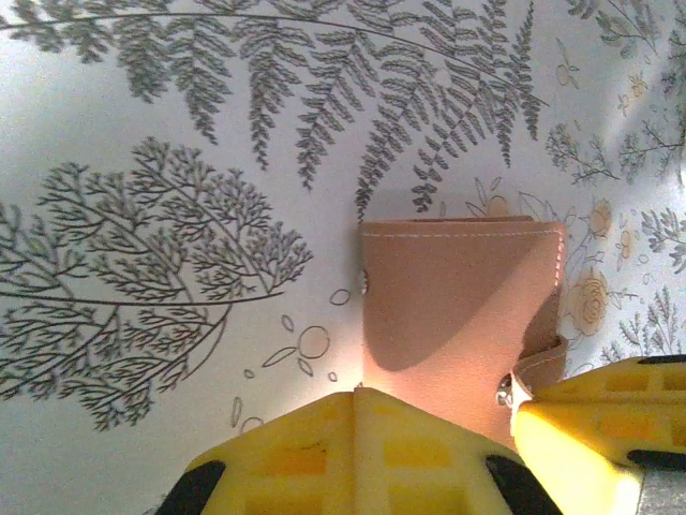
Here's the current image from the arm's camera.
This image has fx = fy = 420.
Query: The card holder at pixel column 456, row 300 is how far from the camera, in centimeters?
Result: Roughly 11.1 cm.
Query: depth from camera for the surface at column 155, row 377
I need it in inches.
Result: Roughly 3.5 in.
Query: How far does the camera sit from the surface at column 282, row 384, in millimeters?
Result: Roughly 105 mm.
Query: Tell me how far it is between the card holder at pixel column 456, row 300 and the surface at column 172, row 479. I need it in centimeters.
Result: Roughly 8.0 cm.
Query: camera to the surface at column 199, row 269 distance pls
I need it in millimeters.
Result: Roughly 93 mm.
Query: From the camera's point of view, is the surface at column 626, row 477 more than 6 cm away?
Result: Yes.
